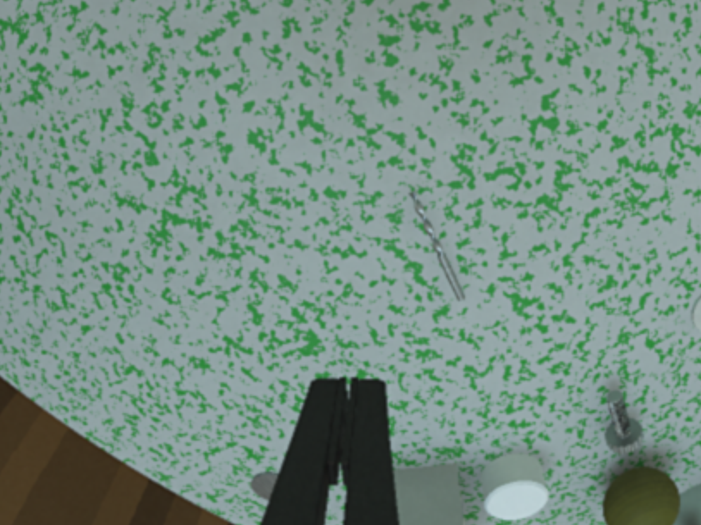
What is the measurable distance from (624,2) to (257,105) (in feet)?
0.443

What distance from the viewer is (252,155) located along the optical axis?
0.197 metres

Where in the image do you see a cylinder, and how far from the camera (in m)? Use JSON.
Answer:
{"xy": [514, 486], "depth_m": 0.240}

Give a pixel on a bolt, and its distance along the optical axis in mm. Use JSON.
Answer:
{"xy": [622, 427], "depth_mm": 230}

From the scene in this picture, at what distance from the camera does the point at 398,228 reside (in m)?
0.205

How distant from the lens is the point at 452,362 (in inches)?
9.16

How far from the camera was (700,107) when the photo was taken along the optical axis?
17.2 centimetres

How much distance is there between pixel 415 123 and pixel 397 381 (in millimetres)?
114

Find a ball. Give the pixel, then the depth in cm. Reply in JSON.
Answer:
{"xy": [641, 505], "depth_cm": 23.0}

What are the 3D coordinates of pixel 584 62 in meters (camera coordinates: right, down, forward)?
(0.081, -0.069, 0.170)

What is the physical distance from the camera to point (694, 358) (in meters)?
0.226

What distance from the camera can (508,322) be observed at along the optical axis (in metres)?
0.221

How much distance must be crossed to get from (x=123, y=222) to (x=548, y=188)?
0.169m

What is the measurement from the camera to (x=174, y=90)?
187 millimetres

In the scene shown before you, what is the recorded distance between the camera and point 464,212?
0.200m

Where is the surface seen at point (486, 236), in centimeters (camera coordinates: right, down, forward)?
(5.1, -0.9, 20.4)
